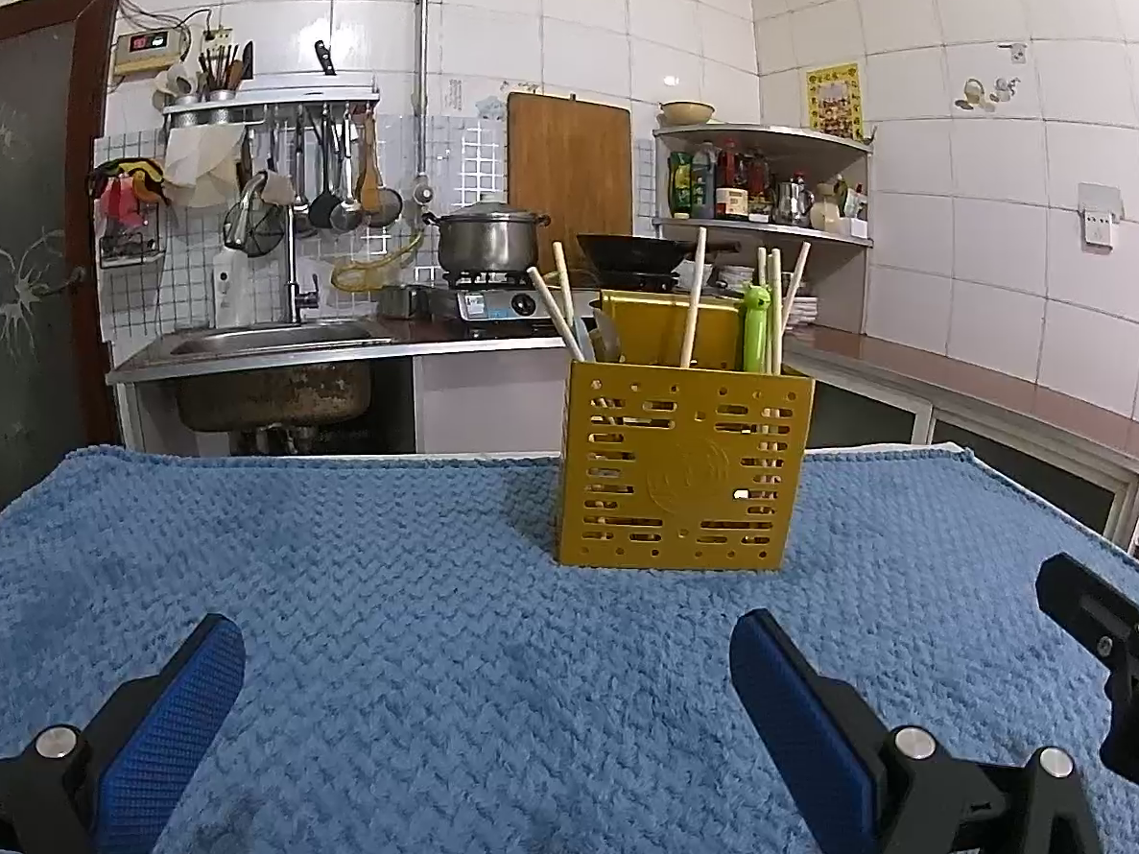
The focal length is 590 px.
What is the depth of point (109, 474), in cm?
47.7
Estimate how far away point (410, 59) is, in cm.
145.6
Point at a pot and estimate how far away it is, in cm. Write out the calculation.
Location: (488, 241)
Opposite edges: (437, 245), (538, 235)
Span in the image = sqrt((538 - 437)^2 + (245 - 235)^2) = 101 px
Physical span ≈ 24.2 cm
Depth = focal length * physical span / span in the image = 590 * 24.2 / 101 = 141.4 cm
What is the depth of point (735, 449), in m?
0.335
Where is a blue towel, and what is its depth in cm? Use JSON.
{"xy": [388, 610], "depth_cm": 31.9}
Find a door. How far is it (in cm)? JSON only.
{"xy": [18, 246], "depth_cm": 126.4}
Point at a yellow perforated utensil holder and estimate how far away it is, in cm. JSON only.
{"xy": [682, 466], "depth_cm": 34.2}
